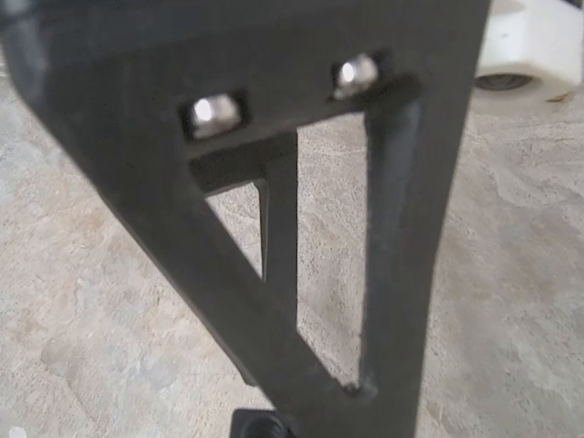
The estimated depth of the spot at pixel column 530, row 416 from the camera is 8in.
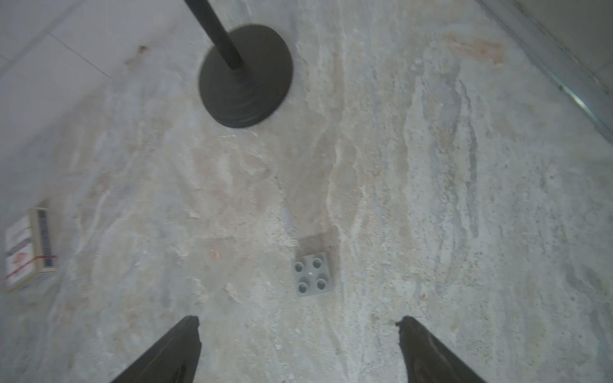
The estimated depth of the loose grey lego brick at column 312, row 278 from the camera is 7in.
